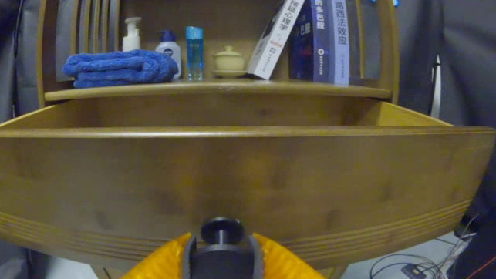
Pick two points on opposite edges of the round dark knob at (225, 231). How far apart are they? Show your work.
Physical span ≈ 2.7 cm
Edges: (200, 231), (243, 231)
Apparent span = 243 - 200 = 43 px
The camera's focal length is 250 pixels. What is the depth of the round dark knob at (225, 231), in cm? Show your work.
Distance from the camera = focal length × physical span / apparent span = 250 × 2.7 / 43 = 15.7 cm
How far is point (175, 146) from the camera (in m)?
0.142
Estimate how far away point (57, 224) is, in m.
0.163
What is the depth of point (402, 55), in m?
0.721
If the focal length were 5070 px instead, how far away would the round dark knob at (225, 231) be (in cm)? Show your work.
Distance from the camera = focal length × physical span / apparent span = 5070 × 2.7 / 43 = 318.3 cm
